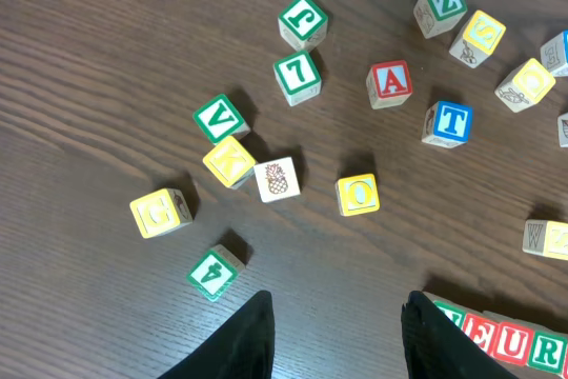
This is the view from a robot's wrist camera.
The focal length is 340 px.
Operator: Does a 5 centimetres opening suffice to grasp the yellow block at (229, 161) across its width?
Robot: Yep.
Operator: open gripper how much for the yellow-faced cube at (356, 188)? Write numbers in words.
Robot: Three centimetres.
Operator: please estimate depth for the yellow block at (229, 161)
Write numbers in words.
Robot: Twenty-six centimetres.
